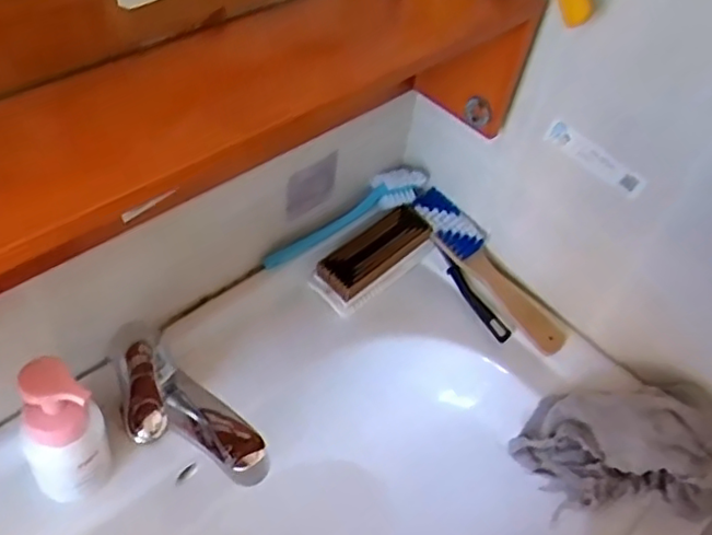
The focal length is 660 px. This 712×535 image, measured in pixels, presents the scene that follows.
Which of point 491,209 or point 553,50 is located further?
point 491,209

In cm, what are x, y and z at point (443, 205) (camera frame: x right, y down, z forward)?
(10.2, -7.3, 77.5)

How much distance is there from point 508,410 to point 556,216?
206 millimetres

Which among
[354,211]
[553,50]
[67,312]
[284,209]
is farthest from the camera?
[354,211]

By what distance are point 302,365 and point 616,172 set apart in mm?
367

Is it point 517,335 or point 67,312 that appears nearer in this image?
point 67,312

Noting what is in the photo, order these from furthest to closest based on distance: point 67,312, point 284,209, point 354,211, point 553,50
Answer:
point 354,211 → point 284,209 → point 553,50 → point 67,312

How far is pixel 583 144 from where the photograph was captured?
2.031 feet

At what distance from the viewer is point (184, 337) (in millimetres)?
690

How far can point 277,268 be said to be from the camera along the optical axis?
2.337 feet

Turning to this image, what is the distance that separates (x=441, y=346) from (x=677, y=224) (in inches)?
10.43

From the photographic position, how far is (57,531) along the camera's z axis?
0.563 metres

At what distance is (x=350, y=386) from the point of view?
28.09 inches

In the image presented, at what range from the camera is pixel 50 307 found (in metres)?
0.528

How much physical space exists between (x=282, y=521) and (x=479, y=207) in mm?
397

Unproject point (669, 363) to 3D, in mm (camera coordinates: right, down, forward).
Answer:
(302, 93, 648)

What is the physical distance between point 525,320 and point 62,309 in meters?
0.472

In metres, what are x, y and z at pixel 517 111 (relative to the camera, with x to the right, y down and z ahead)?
(0.153, -0.148, 0.631)

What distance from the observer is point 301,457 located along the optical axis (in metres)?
0.704

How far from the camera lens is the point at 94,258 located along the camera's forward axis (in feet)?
1.686

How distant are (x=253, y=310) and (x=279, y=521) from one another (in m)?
0.222

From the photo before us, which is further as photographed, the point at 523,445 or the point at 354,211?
the point at 354,211

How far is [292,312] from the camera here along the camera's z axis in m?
0.712
